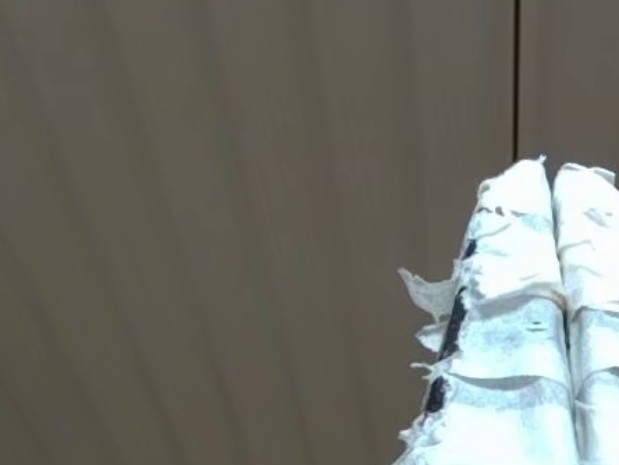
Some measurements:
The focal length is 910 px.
Less than 44 inches between the lens and the spot at pixel <113, 396>?
(a) Yes
(b) No
(a)

Which lies at the greater depth: the spot at pixel <305, 446> or the spot at pixel <615, 10>?
(a) the spot at pixel <305, 446>
(b) the spot at pixel <615, 10>
(a)

Measure how far the spot at pixel <113, 396> and the spot at pixel <615, 10> are from each other.
(a) 16 inches
(b) 49 inches
(c) 28 inches
(a)

From the camera, how far is the spot at pixel <91, 145>?
(a) 33 inches
(b) 19 inches
(b)

The spot at pixel <32, 27> vs the spot at pixel <85, 375>, which is nearer the lens?
(a) the spot at pixel <85, 375>
(b) the spot at pixel <32, 27>
(b)

How far off is the spot at pixel <248, 418> from whoever took this picture?
(a) 26 inches
(b) 38 inches
(a)

